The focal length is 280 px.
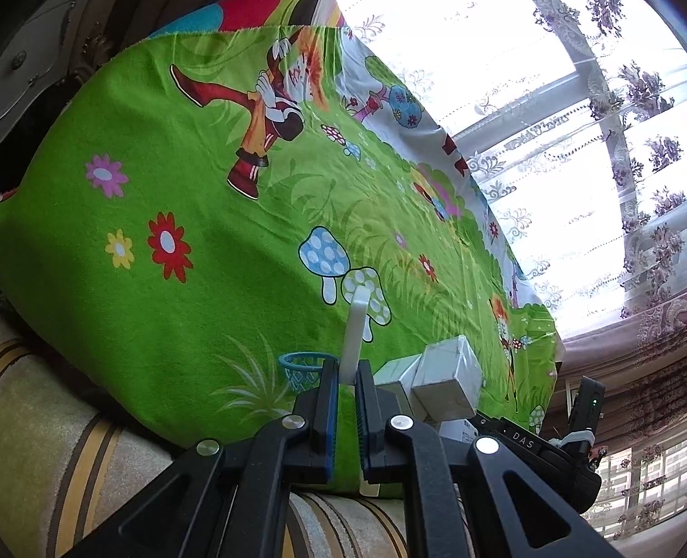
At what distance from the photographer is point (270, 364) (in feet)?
0.489

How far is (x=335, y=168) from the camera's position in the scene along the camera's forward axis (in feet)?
0.900

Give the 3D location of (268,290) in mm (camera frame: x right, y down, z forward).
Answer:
(-45, 7, 166)

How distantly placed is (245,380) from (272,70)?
10.73 inches

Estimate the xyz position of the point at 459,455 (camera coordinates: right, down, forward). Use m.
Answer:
(0.034, 0.050, 0.064)

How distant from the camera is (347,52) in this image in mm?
375

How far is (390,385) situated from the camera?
16.8cm

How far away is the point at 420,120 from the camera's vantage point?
0.499 metres

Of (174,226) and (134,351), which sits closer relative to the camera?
(134,351)

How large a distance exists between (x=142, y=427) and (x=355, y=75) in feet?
1.737

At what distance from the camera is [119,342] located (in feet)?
0.284

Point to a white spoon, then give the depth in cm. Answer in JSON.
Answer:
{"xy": [355, 330], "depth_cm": 11.2}

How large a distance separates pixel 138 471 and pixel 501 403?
0.493 meters

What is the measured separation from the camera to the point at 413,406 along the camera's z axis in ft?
0.530

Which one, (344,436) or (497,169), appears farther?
(497,169)

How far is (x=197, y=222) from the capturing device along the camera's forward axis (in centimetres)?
14.3

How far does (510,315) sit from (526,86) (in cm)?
58.3
